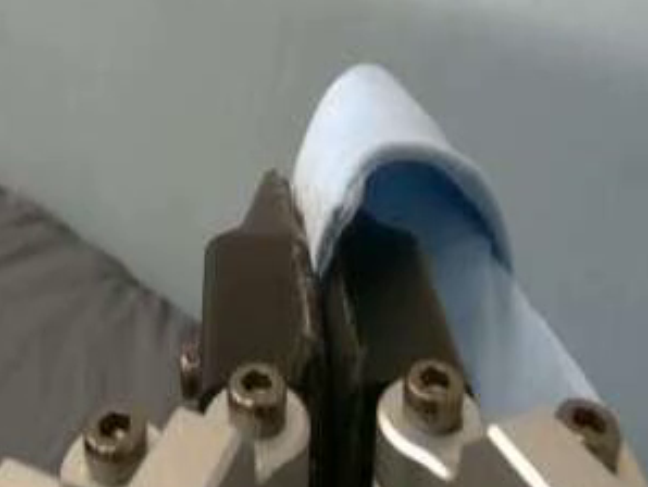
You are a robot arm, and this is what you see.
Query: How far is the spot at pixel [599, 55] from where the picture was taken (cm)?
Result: 54.6 cm, roughly.
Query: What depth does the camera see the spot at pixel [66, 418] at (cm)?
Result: That's 70.2 cm.
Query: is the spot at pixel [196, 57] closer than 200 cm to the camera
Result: Yes
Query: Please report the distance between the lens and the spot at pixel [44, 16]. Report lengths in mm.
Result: It's about 901 mm away.
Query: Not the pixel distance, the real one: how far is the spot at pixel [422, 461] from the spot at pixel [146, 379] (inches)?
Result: Looks like 28.4 in.
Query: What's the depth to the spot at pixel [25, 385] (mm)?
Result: 733 mm from the camera.
